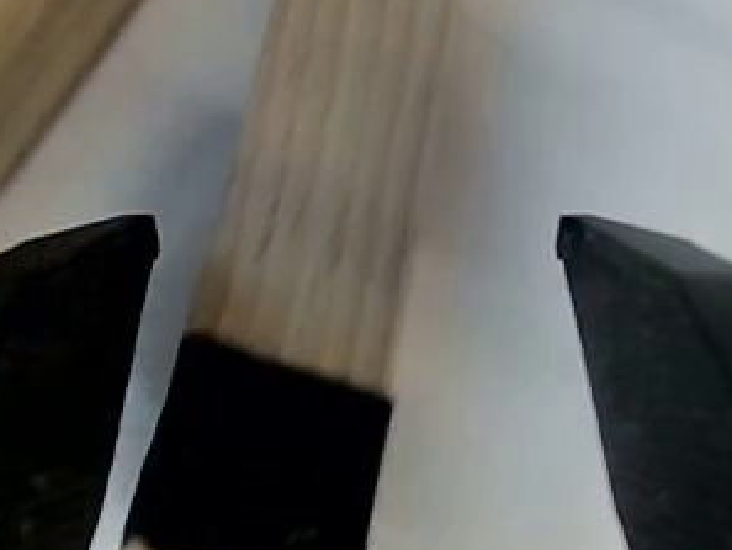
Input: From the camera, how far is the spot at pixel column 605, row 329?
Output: 9.0 cm
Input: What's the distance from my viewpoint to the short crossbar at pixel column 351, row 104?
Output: 10.1 cm
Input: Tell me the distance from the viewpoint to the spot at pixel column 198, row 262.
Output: 11.7 cm
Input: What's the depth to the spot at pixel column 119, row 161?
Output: 11.7 cm
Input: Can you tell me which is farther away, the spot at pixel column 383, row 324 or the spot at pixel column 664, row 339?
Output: The spot at pixel column 383, row 324
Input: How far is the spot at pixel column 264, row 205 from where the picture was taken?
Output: 9.9 cm
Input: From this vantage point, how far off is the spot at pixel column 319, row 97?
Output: 10.1 cm
